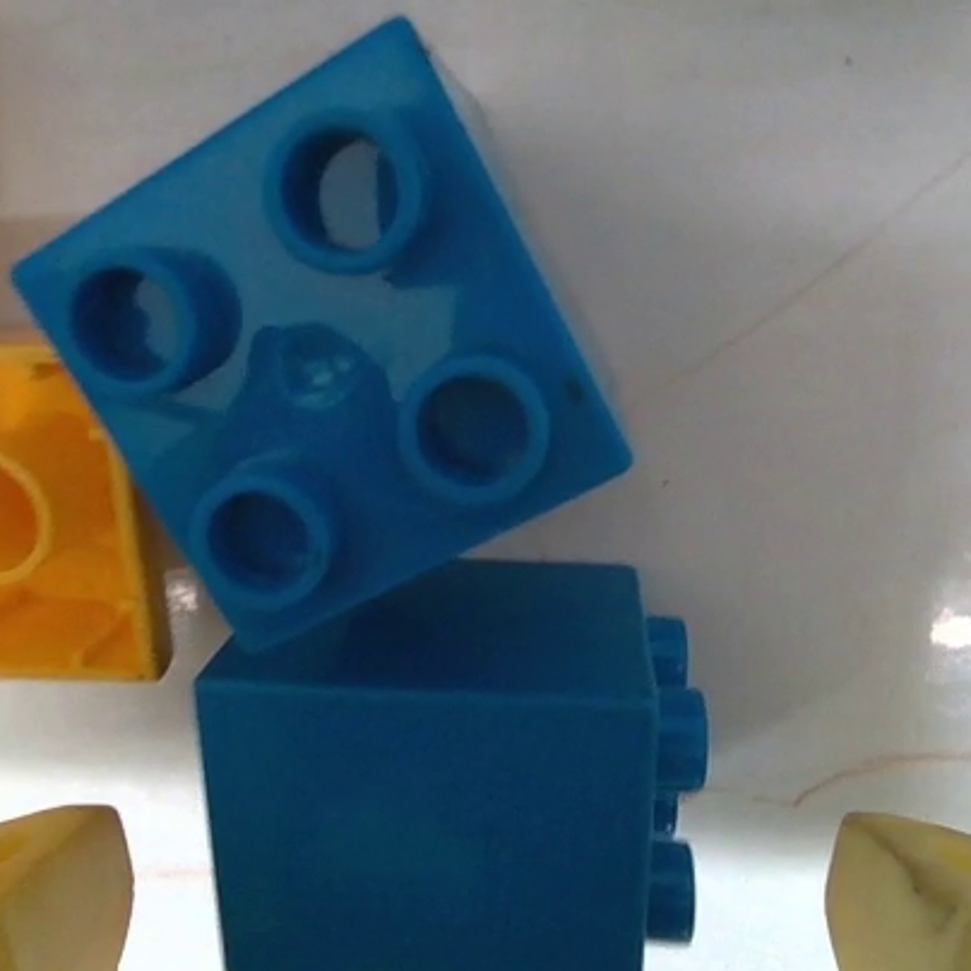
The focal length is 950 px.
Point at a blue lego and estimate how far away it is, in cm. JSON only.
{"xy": [311, 328], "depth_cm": 6.3}
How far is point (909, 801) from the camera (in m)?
0.108
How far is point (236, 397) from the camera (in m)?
0.065
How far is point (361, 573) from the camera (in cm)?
6.7
